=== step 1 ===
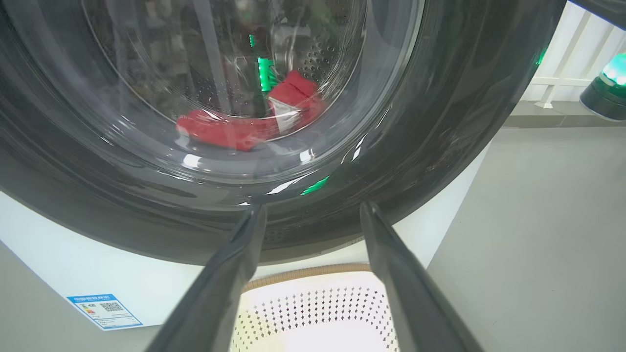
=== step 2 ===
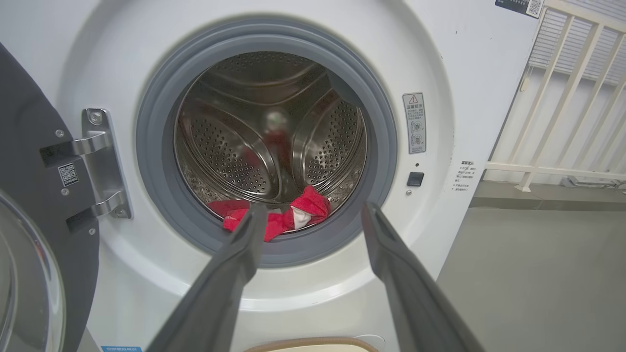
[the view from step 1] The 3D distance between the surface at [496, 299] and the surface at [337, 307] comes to 0.364 m.
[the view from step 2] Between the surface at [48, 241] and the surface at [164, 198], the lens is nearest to the surface at [48, 241].
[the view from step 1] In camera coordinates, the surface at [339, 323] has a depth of 0.430 m.
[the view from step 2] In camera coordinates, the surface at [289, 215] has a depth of 0.424 m.
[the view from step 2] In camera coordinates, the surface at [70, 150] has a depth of 0.222 m.
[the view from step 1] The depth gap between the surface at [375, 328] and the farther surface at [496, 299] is 0.074 m.
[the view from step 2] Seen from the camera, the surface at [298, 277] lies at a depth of 0.391 m.
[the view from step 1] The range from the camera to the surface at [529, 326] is 0.446 m.
